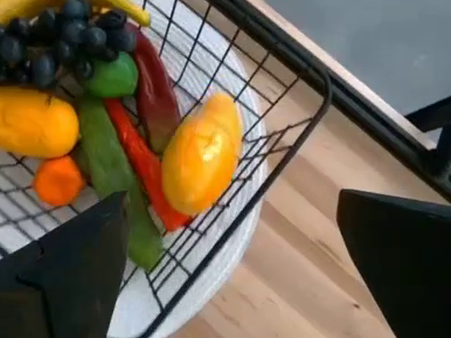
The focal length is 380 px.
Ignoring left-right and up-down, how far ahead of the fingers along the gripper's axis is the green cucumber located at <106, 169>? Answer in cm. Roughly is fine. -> about 19 cm
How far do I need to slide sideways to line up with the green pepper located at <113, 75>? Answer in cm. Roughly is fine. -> left 9 cm
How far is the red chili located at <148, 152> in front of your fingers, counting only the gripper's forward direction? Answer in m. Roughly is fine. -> about 0.21 m
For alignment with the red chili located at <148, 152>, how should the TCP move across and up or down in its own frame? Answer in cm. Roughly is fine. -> left 6 cm; down 7 cm
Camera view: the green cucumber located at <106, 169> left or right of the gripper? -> left
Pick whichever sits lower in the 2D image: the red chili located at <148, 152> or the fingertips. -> the fingertips
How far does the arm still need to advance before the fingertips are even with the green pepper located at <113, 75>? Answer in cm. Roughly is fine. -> about 22 cm
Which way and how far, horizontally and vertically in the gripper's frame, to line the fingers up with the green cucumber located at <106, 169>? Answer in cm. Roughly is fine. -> left 9 cm; down 8 cm
